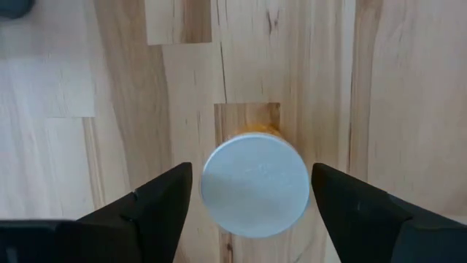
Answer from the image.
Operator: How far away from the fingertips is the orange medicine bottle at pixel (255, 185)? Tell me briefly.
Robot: About 1.0 cm from the orange medicine bottle at pixel (255, 185).
